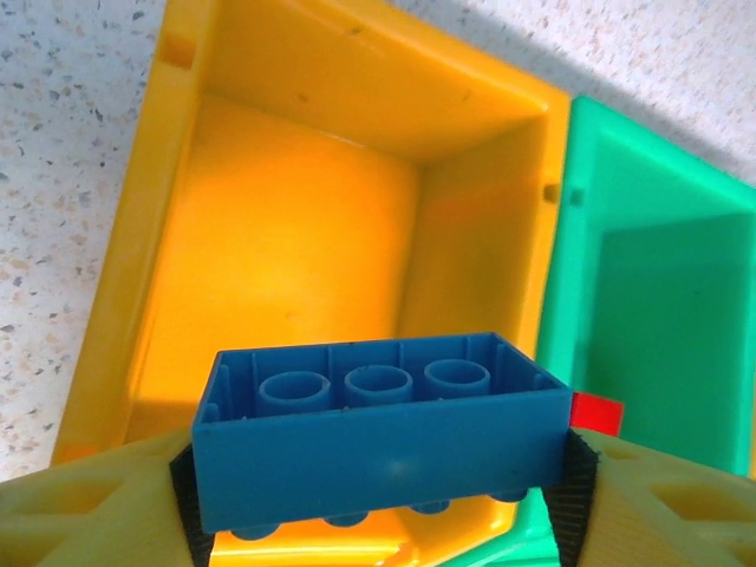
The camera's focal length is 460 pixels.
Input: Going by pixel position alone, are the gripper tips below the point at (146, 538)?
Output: no
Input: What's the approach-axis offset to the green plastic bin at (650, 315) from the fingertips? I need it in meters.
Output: 0.128
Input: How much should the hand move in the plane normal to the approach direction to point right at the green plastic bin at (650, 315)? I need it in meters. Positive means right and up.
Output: 0.131, -0.044
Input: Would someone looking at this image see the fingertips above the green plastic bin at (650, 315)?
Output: no
